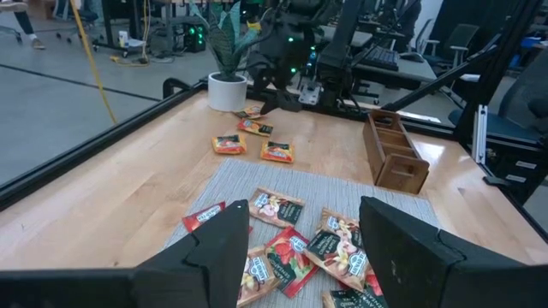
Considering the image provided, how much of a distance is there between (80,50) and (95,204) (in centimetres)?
473.8

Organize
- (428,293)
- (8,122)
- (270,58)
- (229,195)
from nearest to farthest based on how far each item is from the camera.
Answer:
1. (428,293)
2. (229,195)
3. (270,58)
4. (8,122)

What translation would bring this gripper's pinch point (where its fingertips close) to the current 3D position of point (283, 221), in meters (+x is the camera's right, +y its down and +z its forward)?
(-0.001, 0.064, 0.248)

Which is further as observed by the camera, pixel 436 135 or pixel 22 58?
pixel 22 58

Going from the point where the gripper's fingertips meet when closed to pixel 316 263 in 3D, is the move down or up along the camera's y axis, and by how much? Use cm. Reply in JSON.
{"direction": "down", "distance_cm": 9.8}

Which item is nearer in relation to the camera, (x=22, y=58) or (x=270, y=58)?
(x=270, y=58)

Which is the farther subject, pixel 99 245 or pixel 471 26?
pixel 471 26

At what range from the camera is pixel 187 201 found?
38.5 cm

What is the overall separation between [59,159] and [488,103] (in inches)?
34.64

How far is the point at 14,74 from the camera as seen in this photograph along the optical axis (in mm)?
2928

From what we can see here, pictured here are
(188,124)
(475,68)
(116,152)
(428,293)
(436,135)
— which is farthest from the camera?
(436,135)

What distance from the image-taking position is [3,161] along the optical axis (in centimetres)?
168.0

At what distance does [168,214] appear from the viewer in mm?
359

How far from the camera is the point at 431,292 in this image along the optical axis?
0.208 ft

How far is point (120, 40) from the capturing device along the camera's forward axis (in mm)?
3564

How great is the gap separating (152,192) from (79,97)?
9.469 feet

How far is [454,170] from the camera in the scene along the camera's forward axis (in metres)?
0.576

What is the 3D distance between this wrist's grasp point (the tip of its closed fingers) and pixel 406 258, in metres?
0.045

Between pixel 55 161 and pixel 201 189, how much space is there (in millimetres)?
210

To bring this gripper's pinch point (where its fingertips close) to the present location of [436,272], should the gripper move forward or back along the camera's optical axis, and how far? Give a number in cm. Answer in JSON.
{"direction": "back", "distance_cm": 4.8}

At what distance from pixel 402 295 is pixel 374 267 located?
0.63 inches

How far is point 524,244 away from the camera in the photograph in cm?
40.2

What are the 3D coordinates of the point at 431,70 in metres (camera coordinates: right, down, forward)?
(0.730, -0.408, 1.298)

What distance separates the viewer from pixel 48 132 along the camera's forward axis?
2035 mm

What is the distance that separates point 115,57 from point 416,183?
4195 mm

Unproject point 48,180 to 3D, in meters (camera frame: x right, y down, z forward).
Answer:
(-0.312, 0.033, 0.376)

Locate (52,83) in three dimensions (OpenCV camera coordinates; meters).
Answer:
(-2.313, -0.760, 2.835)
